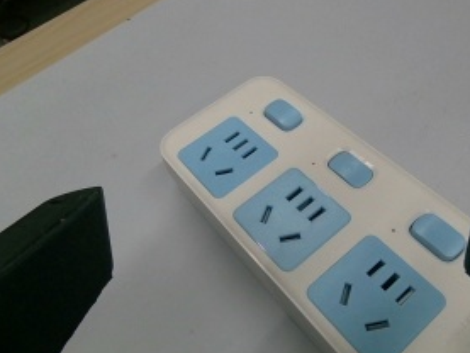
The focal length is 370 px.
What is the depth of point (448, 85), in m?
0.205
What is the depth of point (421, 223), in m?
0.134
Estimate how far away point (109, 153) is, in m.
0.210
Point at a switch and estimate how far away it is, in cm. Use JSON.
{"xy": [436, 236], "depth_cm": 13.1}
